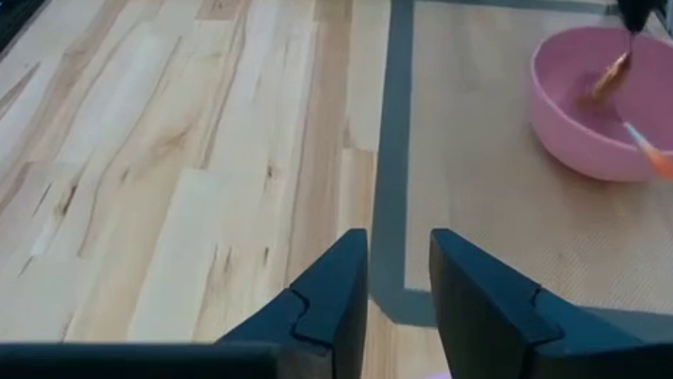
**lateral delta fingertips to the pink bowl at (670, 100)
I need it in mm.**
Laterally, the pink bowl lies away from the gripper tips by 256 mm right.

**Work out how far the pink bowl is from the camera's viewpoint. I need it in mm.**
The camera depth at the pink bowl is 396 mm.

